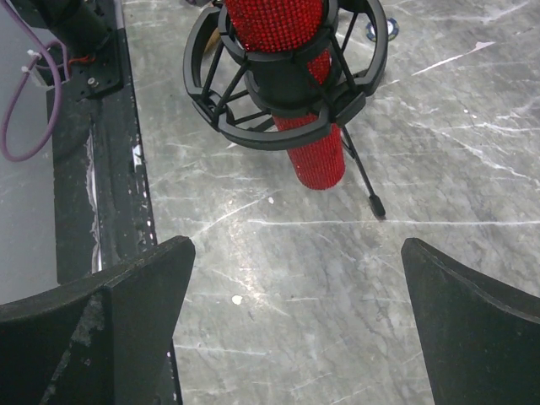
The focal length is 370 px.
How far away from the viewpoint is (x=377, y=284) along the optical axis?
330 millimetres

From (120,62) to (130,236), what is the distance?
0.267 metres

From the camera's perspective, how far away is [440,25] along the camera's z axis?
41.4cm

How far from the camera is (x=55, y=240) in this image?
1.474 feet

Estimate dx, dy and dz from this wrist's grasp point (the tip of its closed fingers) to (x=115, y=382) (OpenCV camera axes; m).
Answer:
(-0.049, 0.028, -0.052)

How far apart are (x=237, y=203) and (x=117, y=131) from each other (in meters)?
0.205

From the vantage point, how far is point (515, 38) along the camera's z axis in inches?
14.94

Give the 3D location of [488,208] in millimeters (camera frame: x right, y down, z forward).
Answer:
(206, 6, 324)

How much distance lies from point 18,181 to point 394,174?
1.537ft

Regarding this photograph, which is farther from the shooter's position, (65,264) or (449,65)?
(65,264)

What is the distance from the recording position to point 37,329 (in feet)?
0.233

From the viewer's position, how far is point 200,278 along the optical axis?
1.257 ft

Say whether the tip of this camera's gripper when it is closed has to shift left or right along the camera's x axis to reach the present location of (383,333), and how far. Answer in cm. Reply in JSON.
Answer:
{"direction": "right", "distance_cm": 9.0}

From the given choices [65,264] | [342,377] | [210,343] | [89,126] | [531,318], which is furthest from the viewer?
[89,126]

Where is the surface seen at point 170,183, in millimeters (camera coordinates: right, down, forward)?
(-114, -22, 439)

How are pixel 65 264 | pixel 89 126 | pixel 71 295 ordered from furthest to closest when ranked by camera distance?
pixel 89 126 → pixel 65 264 → pixel 71 295

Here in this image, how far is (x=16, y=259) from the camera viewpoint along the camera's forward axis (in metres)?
0.456

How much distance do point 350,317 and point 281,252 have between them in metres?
0.092

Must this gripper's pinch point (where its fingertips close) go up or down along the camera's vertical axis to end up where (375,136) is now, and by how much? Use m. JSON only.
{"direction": "up", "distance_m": 0.090}

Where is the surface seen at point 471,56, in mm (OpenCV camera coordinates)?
(227, -164, 387)

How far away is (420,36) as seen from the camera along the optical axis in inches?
16.38

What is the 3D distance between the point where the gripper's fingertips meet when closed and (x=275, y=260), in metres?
0.221

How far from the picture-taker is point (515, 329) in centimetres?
6.3

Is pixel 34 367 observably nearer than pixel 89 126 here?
Yes

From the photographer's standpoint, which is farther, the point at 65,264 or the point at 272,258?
the point at 65,264

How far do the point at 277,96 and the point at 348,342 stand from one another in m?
0.237

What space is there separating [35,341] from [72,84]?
1.823 feet
